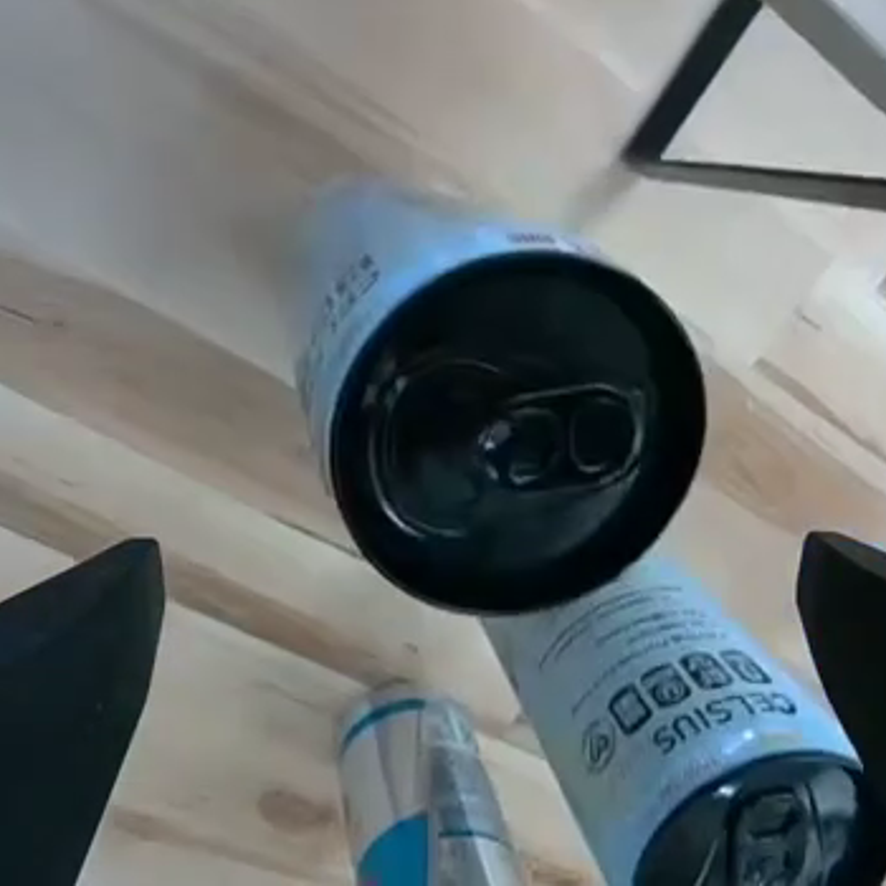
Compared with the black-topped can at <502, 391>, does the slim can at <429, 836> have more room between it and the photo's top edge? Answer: Yes
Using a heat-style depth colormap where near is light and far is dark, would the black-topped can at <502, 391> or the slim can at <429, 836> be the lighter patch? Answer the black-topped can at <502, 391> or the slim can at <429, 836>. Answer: The black-topped can
